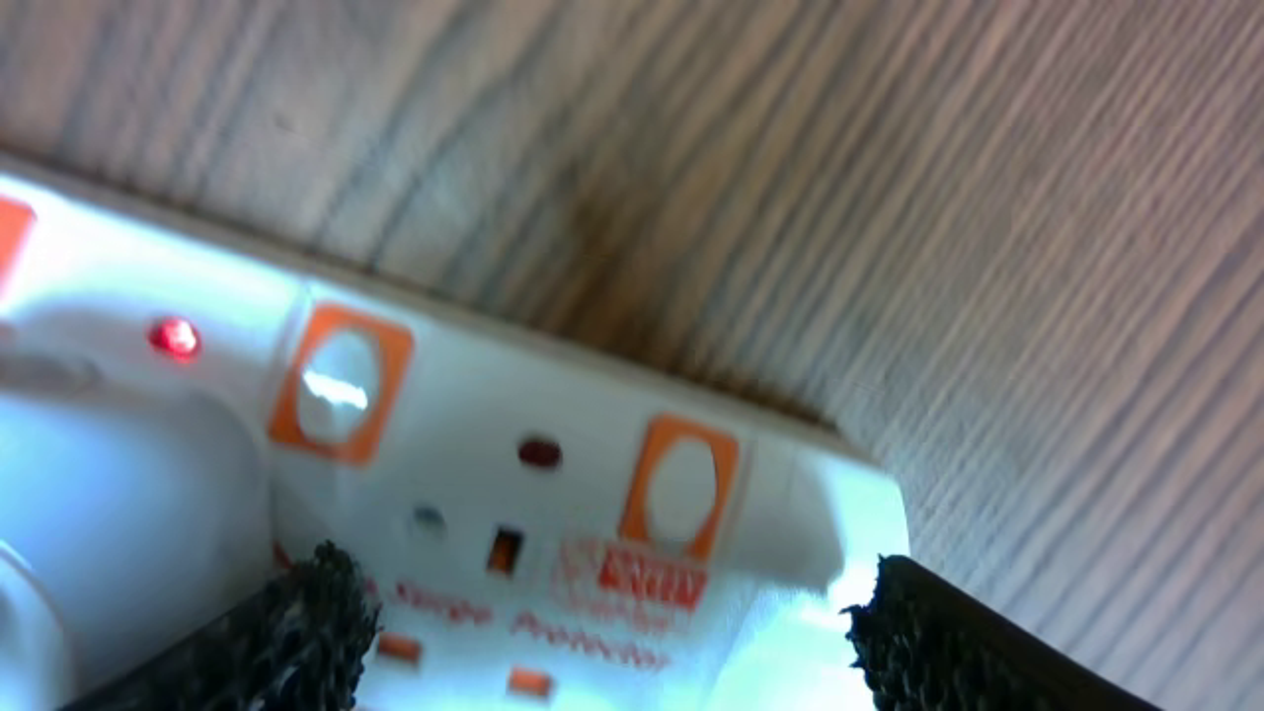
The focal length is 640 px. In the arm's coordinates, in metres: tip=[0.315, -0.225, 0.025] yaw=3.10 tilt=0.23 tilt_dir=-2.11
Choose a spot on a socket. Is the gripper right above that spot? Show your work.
Socket: pixel (591, 492)
Going straight down, the gripper lands at: (620, 561)
Gap right in the image ≈ -0.004 m
Gap up in the image ≈ 0.011 m
Image right, in the arm's axes = (cos(yaw), sin(yaw)) = (cos(3.10), sin(3.10)) = (-0.999, 0.042)
Image up, in the arm's axes = (-sin(yaw), cos(yaw)) = (-0.042, -0.999)
Move = gap right × image right + gap up × image up = -0.004 × (-0.999, 0.042) + 0.011 × (-0.042, -0.999) = (0.004, -0.011) m
Target = tip + move = (0.315, -0.225) + (0.004, -0.011) = (0.319, -0.236) m
Length of the move = √(0.004² + (-0.011)²) = 0.012 m
Lined up (within 0.02 m)? 0.012 < 0.02, so yes
